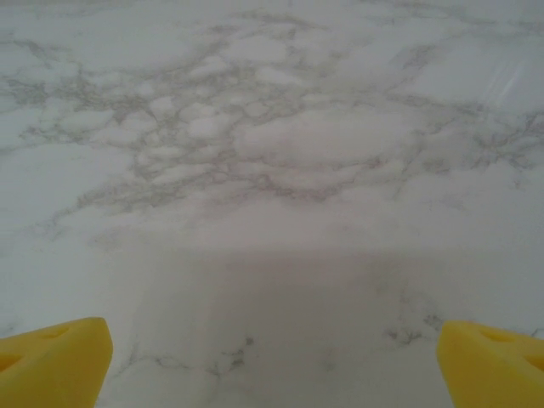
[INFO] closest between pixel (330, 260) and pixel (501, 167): pixel (330, 260)
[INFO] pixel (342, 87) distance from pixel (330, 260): 5.7 inches
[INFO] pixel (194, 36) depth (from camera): 12.1 inches
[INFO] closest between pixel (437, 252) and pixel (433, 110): pixel (437, 252)
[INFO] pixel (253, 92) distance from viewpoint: 10.1 inches
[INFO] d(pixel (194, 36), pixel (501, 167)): 10.7 inches
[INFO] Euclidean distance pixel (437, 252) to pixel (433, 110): 4.5 inches
